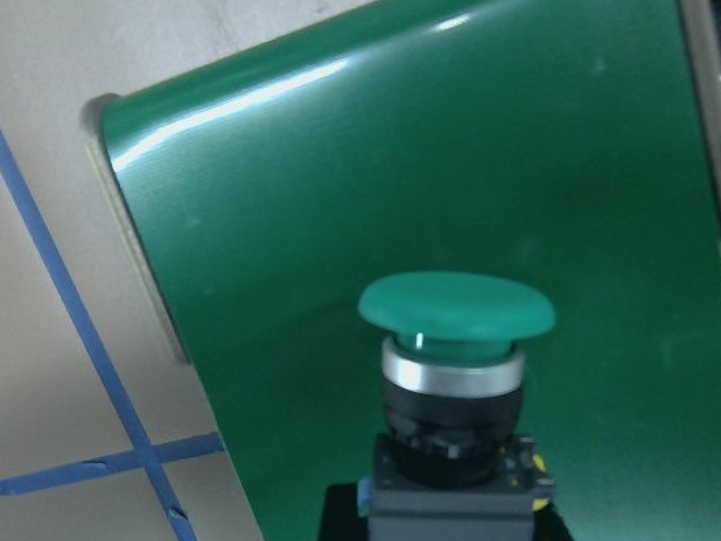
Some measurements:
How far do you reckon the point at 552,81 is from the point at 608,43, in cm?
Answer: 1.4 cm
Kindly provide the distance between the point at 97,269 and the point at 672,518. In cm, please.
Answer: 23.5 cm
Work out how far the point at 97,269 is from the camera's viewpoint. In cm, please.
Answer: 27.5 cm
